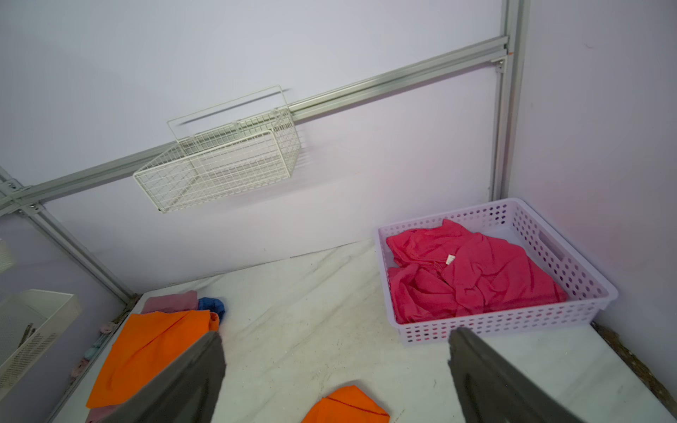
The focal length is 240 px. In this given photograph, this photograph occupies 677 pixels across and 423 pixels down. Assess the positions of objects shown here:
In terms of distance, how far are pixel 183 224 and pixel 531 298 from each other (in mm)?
824

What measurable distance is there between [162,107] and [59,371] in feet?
2.336

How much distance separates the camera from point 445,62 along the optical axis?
0.458 m

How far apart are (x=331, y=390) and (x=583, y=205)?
52.0 cm

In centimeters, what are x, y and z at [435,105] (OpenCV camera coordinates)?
(21.8, -20.2, 50.9)

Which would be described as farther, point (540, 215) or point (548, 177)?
point (540, 215)

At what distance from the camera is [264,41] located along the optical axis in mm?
449

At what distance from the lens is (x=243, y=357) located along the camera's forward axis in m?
0.523

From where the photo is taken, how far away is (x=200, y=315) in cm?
55.6

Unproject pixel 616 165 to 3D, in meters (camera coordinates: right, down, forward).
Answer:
(0.390, -0.052, 0.327)

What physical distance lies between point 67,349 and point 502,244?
1.157m

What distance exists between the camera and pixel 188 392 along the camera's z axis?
0.075 m

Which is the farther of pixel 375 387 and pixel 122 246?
pixel 122 246

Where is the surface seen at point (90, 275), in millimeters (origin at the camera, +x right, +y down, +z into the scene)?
(-761, 200, 739)

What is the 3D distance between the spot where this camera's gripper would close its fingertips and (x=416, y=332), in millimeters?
382

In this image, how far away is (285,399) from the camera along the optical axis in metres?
0.439

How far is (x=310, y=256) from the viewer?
709 millimetres

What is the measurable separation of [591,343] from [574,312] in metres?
0.063

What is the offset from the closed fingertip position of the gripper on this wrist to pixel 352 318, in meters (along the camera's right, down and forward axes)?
(0.038, 0.180, 0.428)

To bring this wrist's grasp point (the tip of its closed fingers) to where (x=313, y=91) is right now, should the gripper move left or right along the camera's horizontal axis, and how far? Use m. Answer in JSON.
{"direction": "left", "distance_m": 0.044}

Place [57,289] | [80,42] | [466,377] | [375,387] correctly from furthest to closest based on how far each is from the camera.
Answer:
[57,289], [80,42], [375,387], [466,377]

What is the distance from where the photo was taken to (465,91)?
1.627 feet

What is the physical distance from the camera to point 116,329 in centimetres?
73.9

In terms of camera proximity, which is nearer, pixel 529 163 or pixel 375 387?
pixel 375 387

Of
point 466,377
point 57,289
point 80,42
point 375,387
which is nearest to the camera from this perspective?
point 466,377

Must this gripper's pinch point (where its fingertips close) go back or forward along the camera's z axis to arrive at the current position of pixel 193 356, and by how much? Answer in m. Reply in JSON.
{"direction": "back", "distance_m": 0.018}

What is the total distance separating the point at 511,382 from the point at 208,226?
72.7 cm
